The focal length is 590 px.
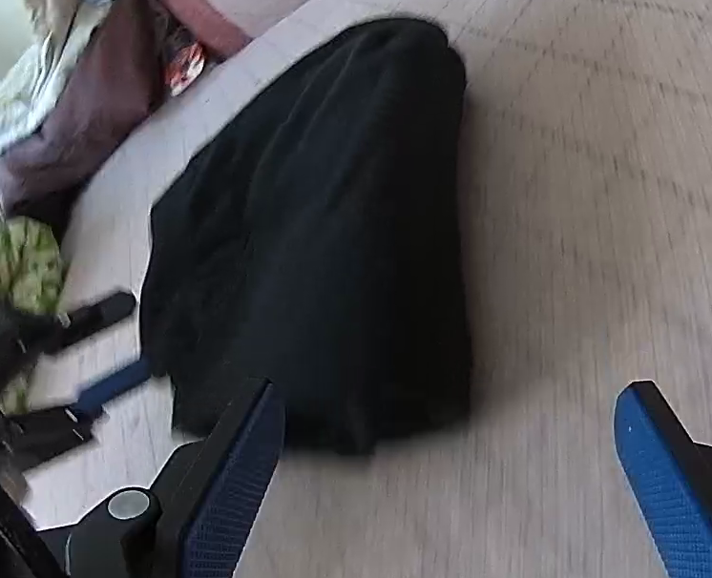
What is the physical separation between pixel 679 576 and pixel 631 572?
0.202 feet

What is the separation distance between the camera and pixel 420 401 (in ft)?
0.533

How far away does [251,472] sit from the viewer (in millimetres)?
104

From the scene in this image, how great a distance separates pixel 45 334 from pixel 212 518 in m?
0.219

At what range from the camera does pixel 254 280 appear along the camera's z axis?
0.745 ft

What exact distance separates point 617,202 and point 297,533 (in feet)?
0.570

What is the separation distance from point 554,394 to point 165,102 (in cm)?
67.8

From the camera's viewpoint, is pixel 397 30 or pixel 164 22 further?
pixel 164 22

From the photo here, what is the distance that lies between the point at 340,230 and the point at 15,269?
2.227ft

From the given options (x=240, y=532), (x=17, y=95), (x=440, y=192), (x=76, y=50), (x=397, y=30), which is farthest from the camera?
(x=17, y=95)

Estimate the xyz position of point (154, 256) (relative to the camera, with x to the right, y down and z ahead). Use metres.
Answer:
(-0.108, -0.015, 0.299)

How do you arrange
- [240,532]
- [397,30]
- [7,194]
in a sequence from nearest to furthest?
[240,532] < [397,30] < [7,194]

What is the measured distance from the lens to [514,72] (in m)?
0.243

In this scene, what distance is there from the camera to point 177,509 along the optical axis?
3.25 inches

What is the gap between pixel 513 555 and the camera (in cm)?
15.3

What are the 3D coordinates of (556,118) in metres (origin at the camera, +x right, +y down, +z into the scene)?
(0.078, -0.066, 0.213)

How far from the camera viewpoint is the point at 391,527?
19.0cm

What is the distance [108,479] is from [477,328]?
12.09 inches

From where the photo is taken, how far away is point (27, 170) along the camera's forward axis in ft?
2.659

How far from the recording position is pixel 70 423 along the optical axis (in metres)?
0.321

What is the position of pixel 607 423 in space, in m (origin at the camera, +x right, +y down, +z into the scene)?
(0.068, 0.039, 0.149)

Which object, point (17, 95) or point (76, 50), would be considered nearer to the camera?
point (76, 50)

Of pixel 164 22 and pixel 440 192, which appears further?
pixel 164 22
